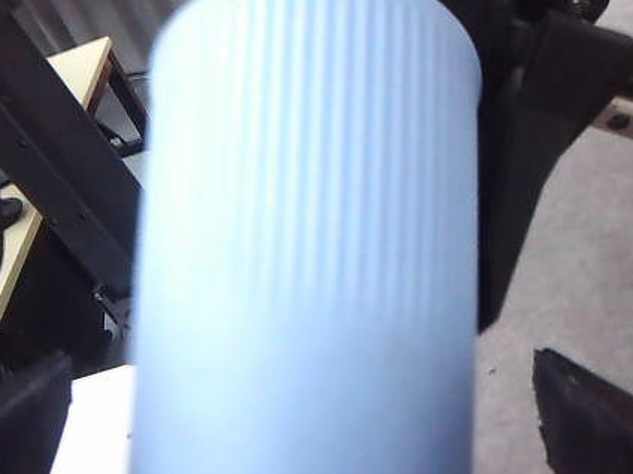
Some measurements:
Q1. Distance of pixel (32,388) from the lens? Reply in plain English.
A1. The depth at pixel (32,388) is 0.108 m.

Q2. nearer the camera? pixel (591,191) or pixel (209,103)
Reply in plain English.
A2. From the camera's viewpoint, the closer of pixel (591,191) and pixel (209,103) is pixel (209,103).

Q3. Looking at this photo, what's the depth of pixel (194,443)? Reply in plain English.
A3. The distance between the lens and pixel (194,443) is 0.095 m.

Q4. Pixel (250,334) is how far from the camera? Reply in plain English.
A4. Pixel (250,334) lies at roughly 0.097 m from the camera.

Q5. Estimate depth: pixel (51,105). Reply in plain English.
A5. Pixel (51,105) sits 0.433 m from the camera.

Q6. Can you tell how far pixel (263,359) is from the camera? Reply in plain English.
A6. The range from the camera to pixel (263,359) is 0.096 m.

Q7. How far is it from pixel (250,334) over to pixel (194,443)? Reply in plain English.
A7. The distance from pixel (250,334) to pixel (194,443) is 0.017 m.

Q8. Say how far pixel (591,191) is from pixel (209,103). Reply in plain English.
A8. Between pixel (591,191) and pixel (209,103), the distance is 0.544 m.

